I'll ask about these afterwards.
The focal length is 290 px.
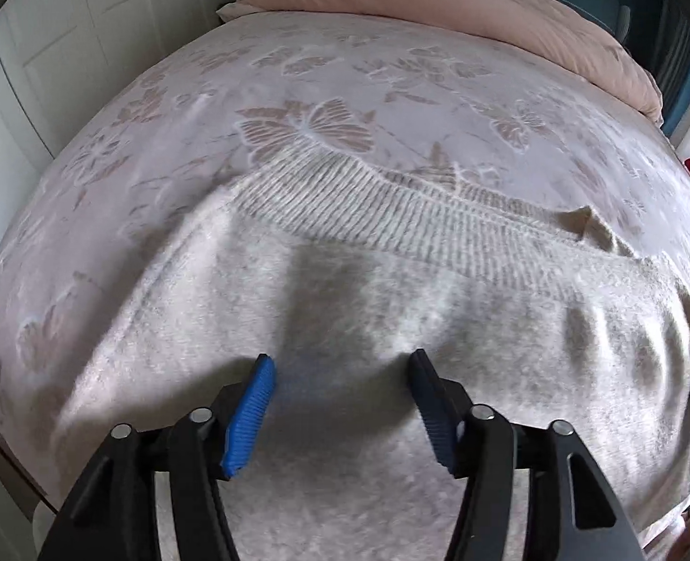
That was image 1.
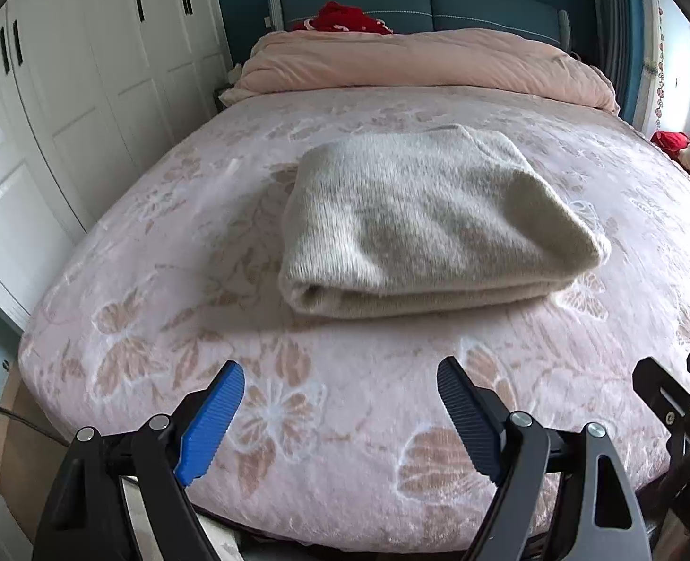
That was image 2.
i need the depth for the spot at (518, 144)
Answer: 427 millimeters from the camera.
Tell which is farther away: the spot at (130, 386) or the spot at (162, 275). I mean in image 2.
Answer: The spot at (162, 275) is more distant.
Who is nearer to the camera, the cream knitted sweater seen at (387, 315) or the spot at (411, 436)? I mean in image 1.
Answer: the spot at (411, 436)
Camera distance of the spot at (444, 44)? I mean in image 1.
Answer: I'd say 420 millimeters.
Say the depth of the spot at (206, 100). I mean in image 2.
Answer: Depth: 1419 millimeters.
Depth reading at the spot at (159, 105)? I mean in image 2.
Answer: About 1047 millimeters from the camera.
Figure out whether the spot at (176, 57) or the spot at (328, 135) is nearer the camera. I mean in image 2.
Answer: The spot at (328, 135) is closer.
